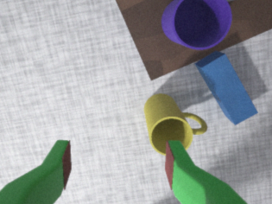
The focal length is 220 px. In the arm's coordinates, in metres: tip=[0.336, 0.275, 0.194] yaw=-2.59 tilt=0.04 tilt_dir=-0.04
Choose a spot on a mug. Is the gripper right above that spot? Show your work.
Mug: at (170, 127)
Spot straight below the gripper: (123, 67)
Error right in the picture ~ 0.091 m
Error up in the picture ~ -0.109 m
Picture right, in the arm's axes = (cos(yaw), sin(yaw)) = (cos(-2.59), sin(-2.59)) = (-0.852, -0.524)
Picture up, in the arm's axes = (-sin(yaw), cos(yaw)) = (0.524, -0.852)
Move = error right * picture right + error up * picture up = 0.091 * (-0.852, -0.524) + (-0.109) * (0.524, -0.852) = (-0.135, 0.045) m
Target = tip + move = (0.336, 0.275) + (-0.135, 0.045) = (0.201, 0.320) m
Length of the move = sqrt((-0.135)**2 + 0.045**2) = 0.142 m
Lined up (within 0.02 m)? 0.142 >= 0.02, so no
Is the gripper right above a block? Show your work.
Block: at (226, 87)
Spot straight below the gripper: (123, 67)
Error right in the picture ~ 0.182 m
Error up in the picture ~ -0.025 m
Picture right, in the arm's axes = (cos(yaw), sin(yaw)) = (cos(-2.59), sin(-2.59)) = (-0.852, -0.524)
Picture up, in the arm's axes = (-sin(yaw), cos(yaw)) = (0.524, -0.852)
Move = error right * picture right + error up * picture up = 0.182 * (-0.852, -0.524) + (-0.025) * (0.524, -0.852) = (-0.168, -0.074) m
Target = tip + move = (0.336, 0.275) + (-0.168, -0.074) = (0.168, 0.201) m
Length of the move = sqrt((-0.168)**2 + (-0.074)**2) = 0.184 m
Lined up (within 0.02 m)? 0.184 >= 0.02, so no
